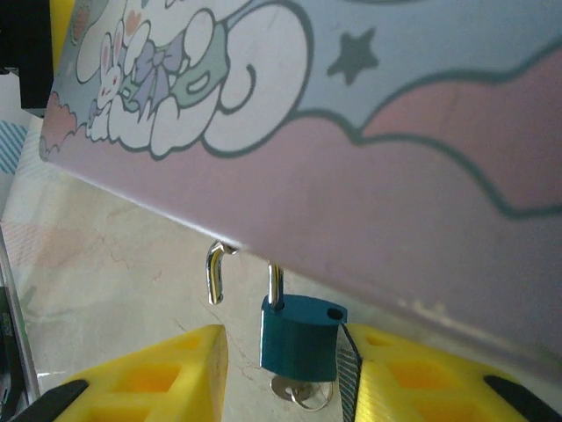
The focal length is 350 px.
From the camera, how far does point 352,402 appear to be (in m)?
0.075

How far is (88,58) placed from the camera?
98mm

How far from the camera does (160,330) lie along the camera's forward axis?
0.604ft

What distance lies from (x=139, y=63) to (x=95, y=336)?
22.1 cm

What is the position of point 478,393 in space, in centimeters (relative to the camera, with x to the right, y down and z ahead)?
(3.5, 3.1, 5.9)

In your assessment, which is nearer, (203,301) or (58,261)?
(203,301)

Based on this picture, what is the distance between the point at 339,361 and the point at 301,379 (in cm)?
1.8

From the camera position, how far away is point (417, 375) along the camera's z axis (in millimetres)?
73

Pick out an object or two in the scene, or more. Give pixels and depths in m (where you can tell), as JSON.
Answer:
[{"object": "pale blue rectangular cartoon-printed tin", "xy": [352, 133]}, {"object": "thin grey metal key", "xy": [298, 396], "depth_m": 0.116}, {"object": "small teal-green block-shaped padlock", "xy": [298, 338], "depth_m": 0.099}]

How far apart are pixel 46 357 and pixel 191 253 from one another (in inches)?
8.85

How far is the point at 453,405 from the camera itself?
5.9 cm

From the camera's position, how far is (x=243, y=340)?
0.141 meters

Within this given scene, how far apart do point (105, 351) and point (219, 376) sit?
0.177 metres

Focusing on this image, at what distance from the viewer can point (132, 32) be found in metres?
0.083

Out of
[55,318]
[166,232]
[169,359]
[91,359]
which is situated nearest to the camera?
[169,359]

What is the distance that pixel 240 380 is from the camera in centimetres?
13.8

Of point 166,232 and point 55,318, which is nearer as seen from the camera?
point 166,232

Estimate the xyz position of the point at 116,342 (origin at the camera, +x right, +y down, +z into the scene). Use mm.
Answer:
(-101, 82, 215)
